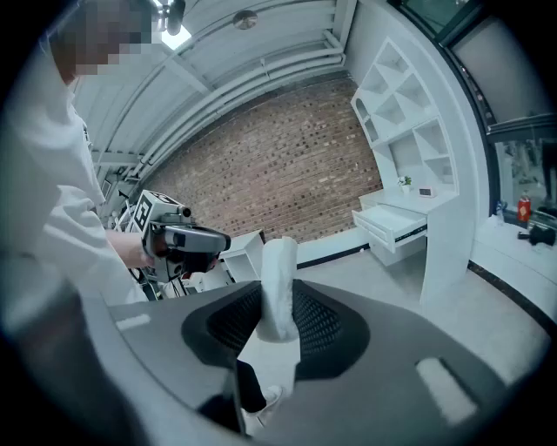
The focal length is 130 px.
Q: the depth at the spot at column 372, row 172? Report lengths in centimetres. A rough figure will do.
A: Approximately 145 centimetres.
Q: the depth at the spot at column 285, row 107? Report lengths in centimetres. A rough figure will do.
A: The depth is 143 centimetres.
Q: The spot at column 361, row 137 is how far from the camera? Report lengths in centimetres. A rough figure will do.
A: It's 137 centimetres away.
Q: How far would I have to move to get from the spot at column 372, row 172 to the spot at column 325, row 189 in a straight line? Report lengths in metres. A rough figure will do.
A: About 0.68 metres.
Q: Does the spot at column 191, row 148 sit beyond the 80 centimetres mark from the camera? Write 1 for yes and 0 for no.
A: 1
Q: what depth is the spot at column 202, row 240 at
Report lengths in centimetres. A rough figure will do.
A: Roughly 17 centimetres.
